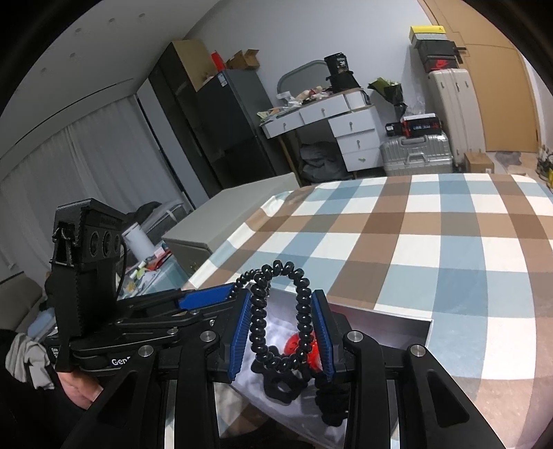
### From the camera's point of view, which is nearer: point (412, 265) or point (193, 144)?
point (412, 265)

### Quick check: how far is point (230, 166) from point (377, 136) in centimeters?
158 centimeters

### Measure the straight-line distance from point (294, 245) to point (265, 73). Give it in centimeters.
226 centimeters

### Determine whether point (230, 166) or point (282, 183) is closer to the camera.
point (282, 183)

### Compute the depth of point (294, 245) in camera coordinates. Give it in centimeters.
38 centimeters

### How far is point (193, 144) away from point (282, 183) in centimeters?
235 centimeters

